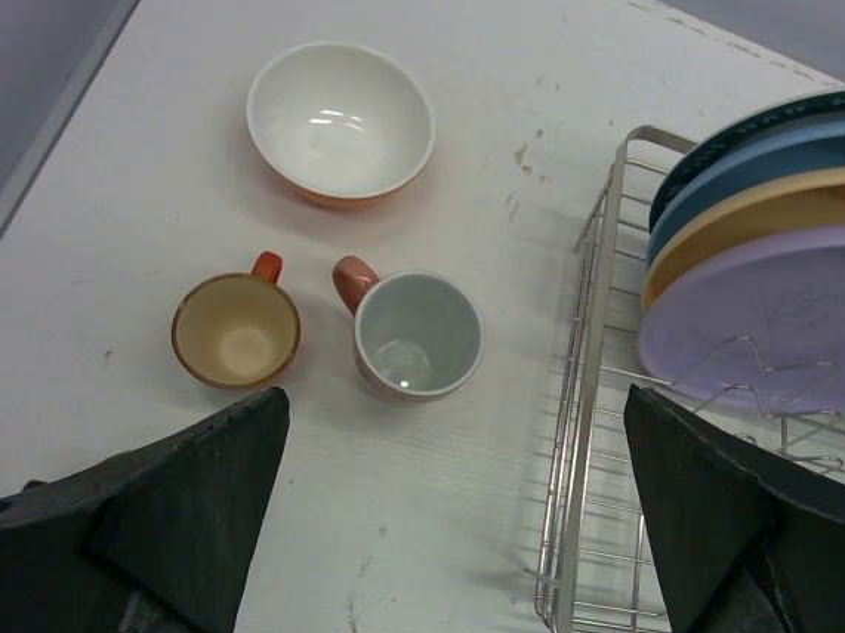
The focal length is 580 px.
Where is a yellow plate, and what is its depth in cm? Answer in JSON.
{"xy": [770, 213], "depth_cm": 29.1}
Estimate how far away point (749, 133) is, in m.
0.31
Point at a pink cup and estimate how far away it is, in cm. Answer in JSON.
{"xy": [418, 334], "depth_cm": 36.8}
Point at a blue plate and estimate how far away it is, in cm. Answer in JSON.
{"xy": [770, 156], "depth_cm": 29.5}
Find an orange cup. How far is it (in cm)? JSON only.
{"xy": [238, 332], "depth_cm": 35.1}
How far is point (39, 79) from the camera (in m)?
0.38
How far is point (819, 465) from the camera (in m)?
0.44
